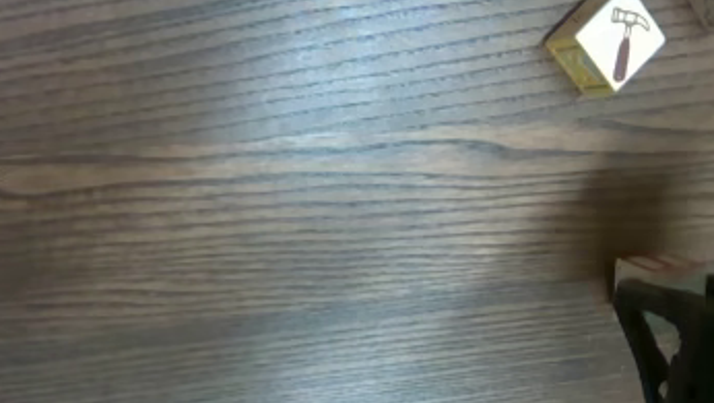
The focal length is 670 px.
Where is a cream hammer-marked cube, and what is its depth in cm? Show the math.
Pixel: (615, 40)
Opposite edges: (574, 7), (638, 72)
Apparent size = √((638 − 574)² + (72 − 7)²) = 91 px
Physical size ≈ 3.9 cm
Distance = focal length × physical size ÷ apparent size = 670 × 3.9 ÷ 91 = 28.7 cm
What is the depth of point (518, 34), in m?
0.285
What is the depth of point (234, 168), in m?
0.269
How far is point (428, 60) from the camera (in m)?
0.278
